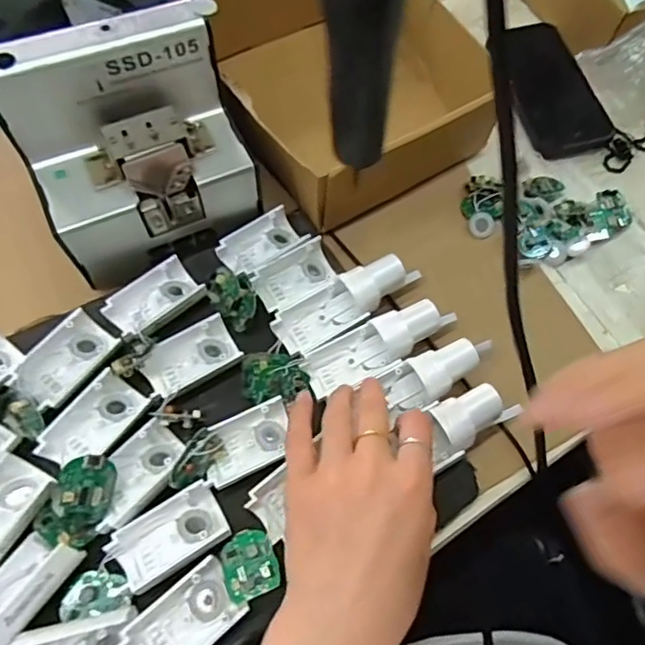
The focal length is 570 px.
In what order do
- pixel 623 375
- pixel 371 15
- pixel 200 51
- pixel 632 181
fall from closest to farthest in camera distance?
pixel 623 375 → pixel 371 15 → pixel 200 51 → pixel 632 181

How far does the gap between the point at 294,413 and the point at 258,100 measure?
14.31 inches

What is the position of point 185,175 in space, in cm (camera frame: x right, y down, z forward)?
(-8.4, -9.2, 35.8)

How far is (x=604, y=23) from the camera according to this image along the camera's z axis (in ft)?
1.554

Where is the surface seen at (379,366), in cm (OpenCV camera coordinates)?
(3.7, 2.7, 36.6)

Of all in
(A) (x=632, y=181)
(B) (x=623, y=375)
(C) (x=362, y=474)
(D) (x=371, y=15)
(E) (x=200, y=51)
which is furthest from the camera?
(A) (x=632, y=181)

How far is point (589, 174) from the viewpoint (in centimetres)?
46.4

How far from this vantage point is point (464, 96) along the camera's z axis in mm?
459

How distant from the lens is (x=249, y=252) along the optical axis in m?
0.411

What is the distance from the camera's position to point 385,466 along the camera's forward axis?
11.27 inches

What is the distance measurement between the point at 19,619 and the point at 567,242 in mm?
414

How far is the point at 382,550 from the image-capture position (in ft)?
0.881

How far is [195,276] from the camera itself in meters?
0.412

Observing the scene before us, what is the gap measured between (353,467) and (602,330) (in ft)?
0.776

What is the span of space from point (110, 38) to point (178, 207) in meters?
0.102

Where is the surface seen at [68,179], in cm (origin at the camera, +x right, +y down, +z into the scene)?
(-15.2, -8.7, 35.7)

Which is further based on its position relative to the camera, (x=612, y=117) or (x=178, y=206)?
(x=612, y=117)

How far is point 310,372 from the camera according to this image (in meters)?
0.377

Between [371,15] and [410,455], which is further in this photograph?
[410,455]

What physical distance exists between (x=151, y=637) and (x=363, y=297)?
21.7cm

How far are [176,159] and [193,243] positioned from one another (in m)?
0.072

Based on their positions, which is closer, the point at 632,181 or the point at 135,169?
the point at 135,169

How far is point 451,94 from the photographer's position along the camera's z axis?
0.469 m
